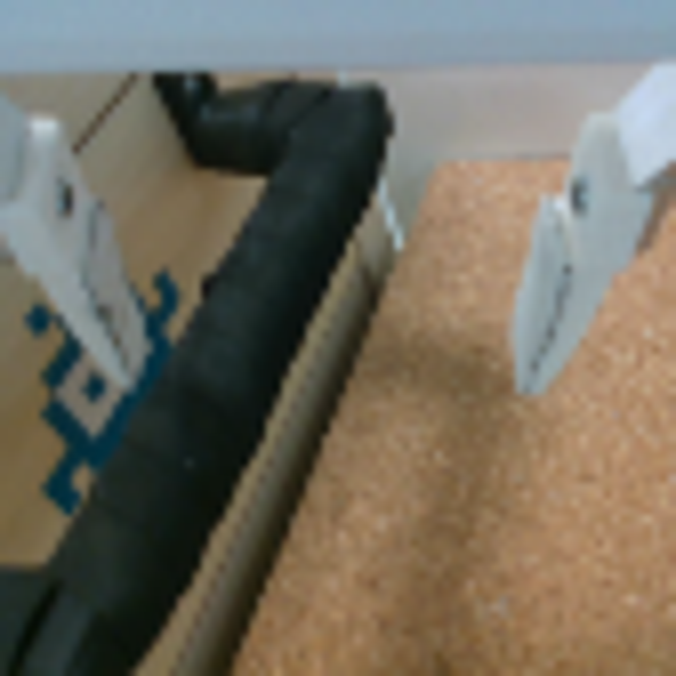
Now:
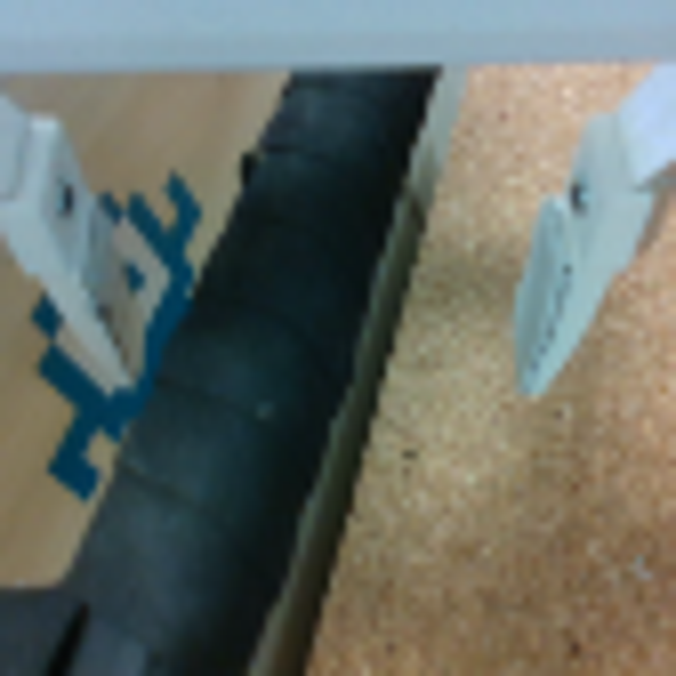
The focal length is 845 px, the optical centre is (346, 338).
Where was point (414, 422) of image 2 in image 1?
[346, 475]
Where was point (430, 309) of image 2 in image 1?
[371, 381]
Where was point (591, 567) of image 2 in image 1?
[464, 604]
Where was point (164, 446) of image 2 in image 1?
[120, 482]
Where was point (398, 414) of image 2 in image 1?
[335, 467]
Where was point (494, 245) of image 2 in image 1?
[430, 332]
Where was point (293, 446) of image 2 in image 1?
[205, 489]
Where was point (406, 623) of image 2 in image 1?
[316, 638]
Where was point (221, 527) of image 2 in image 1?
[149, 537]
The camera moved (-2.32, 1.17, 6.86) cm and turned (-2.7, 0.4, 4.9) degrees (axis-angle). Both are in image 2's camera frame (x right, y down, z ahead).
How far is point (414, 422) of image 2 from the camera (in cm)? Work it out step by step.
Same point in image 1: (346, 475)
Lens distortion: small
With the camera's turn undone = (346, 475) rotated by (2.7, -0.4, -4.9) degrees = (350, 434)
Disparity in x = 350 − 414 = -64 px
Pixels from centre = 350 − 346 = 4 px
Depth = (focal length × move right − pixels from centre × move ahead) / disparity = (845 × (-2.32) − 4 × 6.86) / (-64) = (-1960.4 − 27.44) / (-64) = -1987.84 / (-64) = 31.1 cm
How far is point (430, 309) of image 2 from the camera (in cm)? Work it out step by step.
Same point in image 1: (371, 381)
Lens distortion: small
With the camera's turn undone = (371, 381) rotated by (2.7, -0.4, -4.9) degrees = (367, 339)
Disparity in x = 367 − 430 = -63 px
Pixels from centre = 367 − 346 = 21 px
Depth = (focal length × move right − pixels from centre × move ahead) / disparity = (845 × (-2.32) − 21 × 6.86) / (-63) = (-1960.4 − 144.06) / (-63) = -2104.46 / (-63) = 33.4 cm
